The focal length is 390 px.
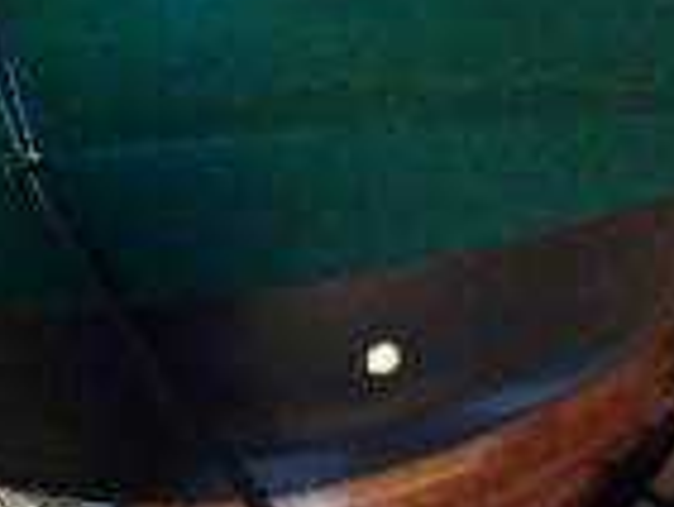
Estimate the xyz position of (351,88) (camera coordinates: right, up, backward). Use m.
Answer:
(0.006, 0.070, -0.157)

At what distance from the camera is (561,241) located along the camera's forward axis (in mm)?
143

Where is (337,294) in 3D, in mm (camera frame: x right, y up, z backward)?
(0, -14, -131)

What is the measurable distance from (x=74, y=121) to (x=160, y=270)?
84 millimetres

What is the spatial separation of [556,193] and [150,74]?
174mm

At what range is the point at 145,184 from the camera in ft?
0.373

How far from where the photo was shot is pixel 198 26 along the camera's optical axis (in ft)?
0.461

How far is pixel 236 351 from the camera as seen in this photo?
0.426 ft

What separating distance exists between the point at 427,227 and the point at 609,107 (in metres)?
0.159

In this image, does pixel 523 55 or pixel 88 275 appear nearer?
pixel 88 275

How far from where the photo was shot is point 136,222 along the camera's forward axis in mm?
115

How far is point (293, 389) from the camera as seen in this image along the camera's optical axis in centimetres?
13.4

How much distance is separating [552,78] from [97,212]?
220 mm

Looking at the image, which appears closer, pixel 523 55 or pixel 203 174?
pixel 203 174

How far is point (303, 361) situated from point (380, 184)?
65 mm

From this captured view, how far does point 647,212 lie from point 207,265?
192 mm

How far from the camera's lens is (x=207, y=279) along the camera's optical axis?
0.122m

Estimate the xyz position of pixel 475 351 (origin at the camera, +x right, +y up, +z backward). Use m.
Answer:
(0.051, -0.039, -0.142)

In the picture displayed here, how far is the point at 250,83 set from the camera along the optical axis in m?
0.149

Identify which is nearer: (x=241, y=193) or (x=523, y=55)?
(x=241, y=193)

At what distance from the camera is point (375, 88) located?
0.159 meters
